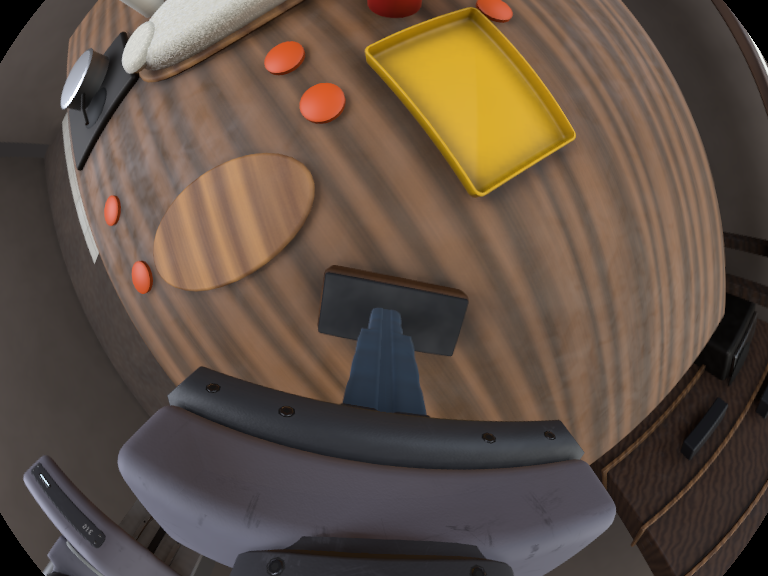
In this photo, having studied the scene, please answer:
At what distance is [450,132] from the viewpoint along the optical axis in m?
0.214

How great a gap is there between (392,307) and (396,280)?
2.4cm

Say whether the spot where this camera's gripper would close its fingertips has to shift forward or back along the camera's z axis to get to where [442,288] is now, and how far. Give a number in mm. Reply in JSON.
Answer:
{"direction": "forward", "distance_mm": 27}

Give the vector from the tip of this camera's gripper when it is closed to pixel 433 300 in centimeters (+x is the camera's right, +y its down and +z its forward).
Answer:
(4.1, -1.7, 1.4)

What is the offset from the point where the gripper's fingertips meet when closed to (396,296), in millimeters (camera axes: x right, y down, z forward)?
(10, -20, 13)

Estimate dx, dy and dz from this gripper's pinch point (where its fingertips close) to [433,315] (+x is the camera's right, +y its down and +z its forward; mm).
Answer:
(42, -4, 17)

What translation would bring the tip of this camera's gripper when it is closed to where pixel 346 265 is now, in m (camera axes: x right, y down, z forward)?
(-0.035, -0.048, 0.042)

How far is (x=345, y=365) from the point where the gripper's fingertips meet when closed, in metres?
0.096

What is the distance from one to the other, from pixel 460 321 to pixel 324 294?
0.118m

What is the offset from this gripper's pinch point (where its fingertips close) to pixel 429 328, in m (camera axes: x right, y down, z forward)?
(0.039, 0.007, 0.020)

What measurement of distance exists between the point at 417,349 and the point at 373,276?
75 mm

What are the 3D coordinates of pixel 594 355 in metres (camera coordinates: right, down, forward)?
(0.278, 0.089, 0.270)

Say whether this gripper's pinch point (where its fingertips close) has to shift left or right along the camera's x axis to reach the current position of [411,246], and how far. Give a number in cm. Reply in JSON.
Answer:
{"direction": "right", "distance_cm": 2.5}

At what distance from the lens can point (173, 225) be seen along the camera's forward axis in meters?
0.232

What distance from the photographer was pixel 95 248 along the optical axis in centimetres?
95.9

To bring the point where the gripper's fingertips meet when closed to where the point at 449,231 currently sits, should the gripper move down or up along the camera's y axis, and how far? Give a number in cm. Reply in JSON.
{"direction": "up", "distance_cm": 8.0}

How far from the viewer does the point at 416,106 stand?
19.2cm

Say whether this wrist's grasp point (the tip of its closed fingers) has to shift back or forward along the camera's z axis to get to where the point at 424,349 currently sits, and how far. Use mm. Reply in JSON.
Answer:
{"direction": "forward", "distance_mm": 24}

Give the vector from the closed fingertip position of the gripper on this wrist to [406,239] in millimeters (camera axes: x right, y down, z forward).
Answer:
(21, -72, 35)

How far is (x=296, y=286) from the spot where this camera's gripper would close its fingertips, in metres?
0.102
